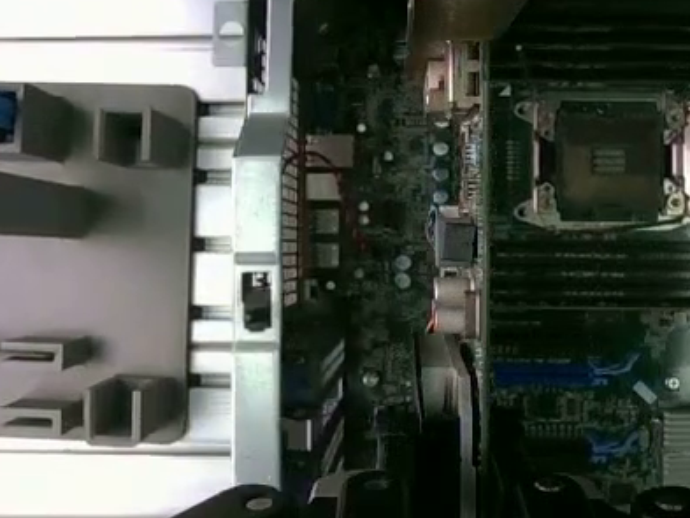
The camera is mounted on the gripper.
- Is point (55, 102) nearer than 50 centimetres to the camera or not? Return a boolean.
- True
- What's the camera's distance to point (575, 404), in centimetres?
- 36.8 centimetres.
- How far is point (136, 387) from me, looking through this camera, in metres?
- 0.404 metres.
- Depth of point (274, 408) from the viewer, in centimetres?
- 23.7 centimetres.
